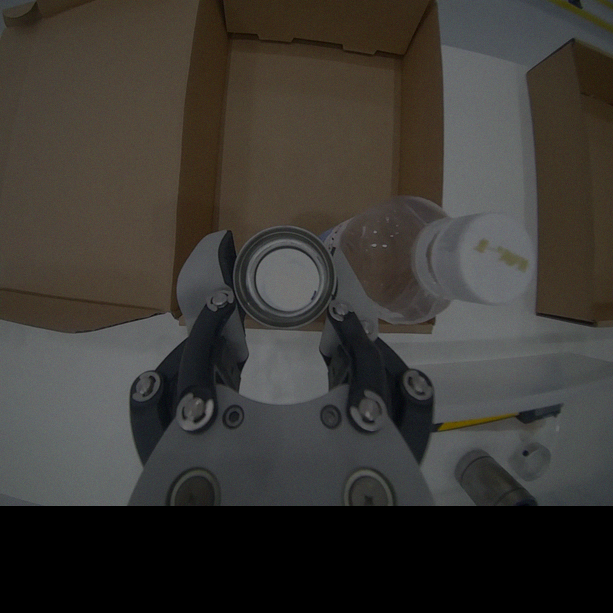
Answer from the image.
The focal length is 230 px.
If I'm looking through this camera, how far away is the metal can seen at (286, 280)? From where the picture was taken, the metal can seen at (286, 280) is about 0.10 metres away.
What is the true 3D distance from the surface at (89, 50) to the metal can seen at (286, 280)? The segment joining the surface at (89, 50) and the metal can seen at (286, 280) has a length of 0.29 metres.
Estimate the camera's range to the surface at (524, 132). The depth of the surface at (524, 132) is 0.27 metres.
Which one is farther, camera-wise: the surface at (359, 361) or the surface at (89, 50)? Of the surface at (359, 361) and the surface at (89, 50), the more distant from the viewpoint is the surface at (89, 50).
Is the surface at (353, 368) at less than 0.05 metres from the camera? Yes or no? No
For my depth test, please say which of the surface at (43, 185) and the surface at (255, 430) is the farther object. Of the two, the surface at (43, 185) and the surface at (255, 430), the farther is the surface at (43, 185).
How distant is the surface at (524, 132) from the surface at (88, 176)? Going straight from the surface at (88, 176) to the surface at (524, 132) covers 0.49 metres.
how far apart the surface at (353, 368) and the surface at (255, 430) Going straight from the surface at (353, 368) to the surface at (255, 430) covers 0.03 metres.
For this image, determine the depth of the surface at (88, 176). The depth of the surface at (88, 176) is 0.19 metres.
